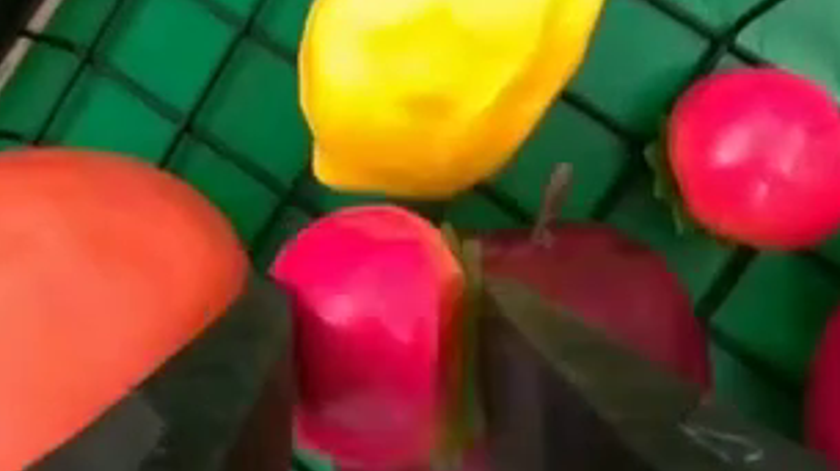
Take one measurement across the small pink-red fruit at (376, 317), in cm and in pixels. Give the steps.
Physical span ≈ 3.2 cm
Endpoints: (360, 208), (400, 469)
Apparent span = √((400 − 360)² + (469 − 208)²) = 264 px
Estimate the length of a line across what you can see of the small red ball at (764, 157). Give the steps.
Physical span ≈ 3.2 cm
Endpoints: (764, 67), (764, 249)
Apparent span = 249 − 67 = 182 px
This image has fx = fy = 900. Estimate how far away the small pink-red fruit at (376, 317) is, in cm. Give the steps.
Depth = focal length × physical span / apparent span = 900 × 3.2 / 264 = 10.9 cm
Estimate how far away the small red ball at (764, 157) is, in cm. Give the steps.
Depth = focal length × physical span / apparent span = 900 × 3.2 / 182 = 15.8 cm
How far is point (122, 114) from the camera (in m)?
0.207
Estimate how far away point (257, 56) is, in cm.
19.9
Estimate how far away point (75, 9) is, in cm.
20.7
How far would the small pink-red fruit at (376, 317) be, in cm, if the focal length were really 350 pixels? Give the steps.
Depth = focal length × physical span / apparent span = 350 × 3.2 / 264 = 4.2 cm
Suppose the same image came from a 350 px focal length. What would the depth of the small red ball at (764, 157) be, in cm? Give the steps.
Depth = focal length × physical span / apparent span = 350 × 3.2 / 182 = 6.2 cm
